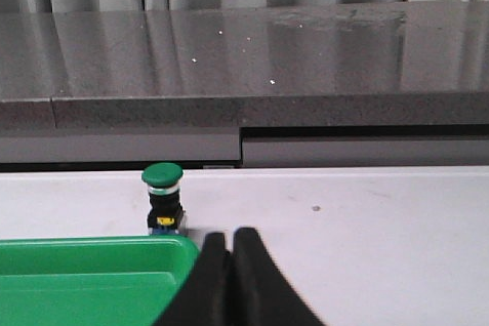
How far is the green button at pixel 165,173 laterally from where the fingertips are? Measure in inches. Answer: To line the gripper up with the green button at pixel 165,173, it needs to move 2.4 in to the left.
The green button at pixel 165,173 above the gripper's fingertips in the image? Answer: Yes.
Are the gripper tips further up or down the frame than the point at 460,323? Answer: In the frame, the gripper tips appear further up.
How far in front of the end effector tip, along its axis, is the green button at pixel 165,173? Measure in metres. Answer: The forward offset of the green button at pixel 165,173 from the gripper's fingertips along the approach axis is 0.318 m.
